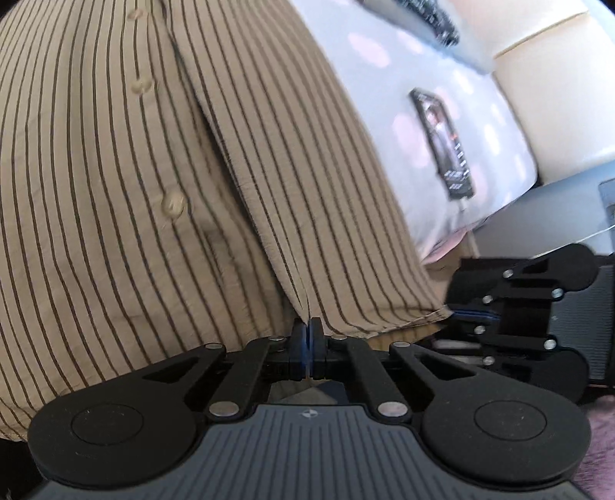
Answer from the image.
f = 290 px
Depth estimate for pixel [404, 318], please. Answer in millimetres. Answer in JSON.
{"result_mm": 214}

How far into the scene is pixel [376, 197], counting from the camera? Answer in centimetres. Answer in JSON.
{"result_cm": 22.7}

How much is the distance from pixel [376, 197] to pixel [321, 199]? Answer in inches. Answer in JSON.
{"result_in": 2.1}

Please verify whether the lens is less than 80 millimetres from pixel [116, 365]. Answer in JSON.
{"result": false}

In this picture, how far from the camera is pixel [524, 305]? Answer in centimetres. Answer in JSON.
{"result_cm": 18.5}

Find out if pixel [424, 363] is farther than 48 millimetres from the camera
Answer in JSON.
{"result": true}

